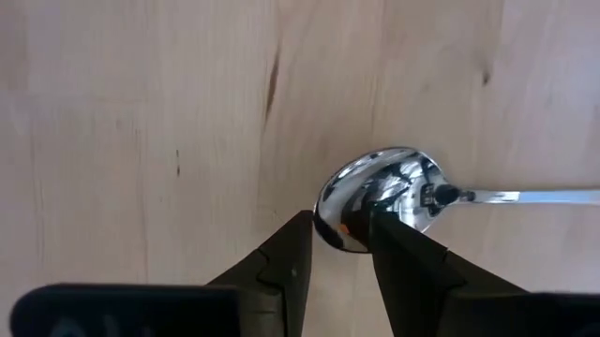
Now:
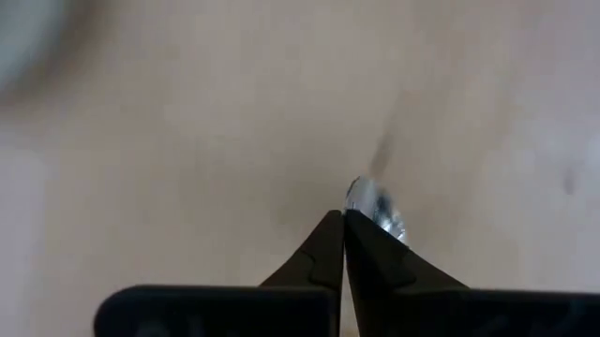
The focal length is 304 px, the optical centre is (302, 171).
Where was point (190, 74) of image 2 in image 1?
[47, 35]
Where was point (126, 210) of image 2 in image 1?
[17, 197]
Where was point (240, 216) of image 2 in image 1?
[139, 181]
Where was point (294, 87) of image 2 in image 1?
[163, 29]
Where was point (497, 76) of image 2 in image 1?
out of view
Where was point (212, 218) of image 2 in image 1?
[110, 188]
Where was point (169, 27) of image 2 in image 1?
out of view
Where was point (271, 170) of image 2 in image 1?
[160, 125]
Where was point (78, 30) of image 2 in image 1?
out of view
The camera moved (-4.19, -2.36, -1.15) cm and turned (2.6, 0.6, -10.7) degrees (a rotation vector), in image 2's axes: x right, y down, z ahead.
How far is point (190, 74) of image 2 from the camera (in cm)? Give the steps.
Match in image 1: (47, 35)
Lens distortion: small
Without the rotation = (47, 35) rotated by (-2.6, -0.6, 10.7) degrees = (75, 6)
Shift in x = 75 - 190 = -115 px
Pixels from centre = 75 - 302 = -227 px
Depth = (focal length * move right - pixels from centre * move ahead) / shift = (304 * (-4.19) - (-227) * (-1.15)) / (-115) = (-1273.76 - 261.05) / (-115) = -1534.81 / (-115) = 13.3 cm
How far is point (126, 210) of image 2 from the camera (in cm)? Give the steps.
Match in image 1: (17, 197)
Lens distortion: small
Without the rotation = (17, 197) rotated by (-2.6, -0.6, 10.7) degrees = (10, 157)
Shift in x = 10 - 126 = -116 px
Pixels from centre = 10 - 302 = -292 px
Depth = (focal length * move right - pixels from centre * move ahead) / shift = (304 * (-4.19) - (-292) * (-1.15)) / (-116) = (-1273.76 - 335.8) / (-116) = -1609.56 / (-116) = 13.9 cm
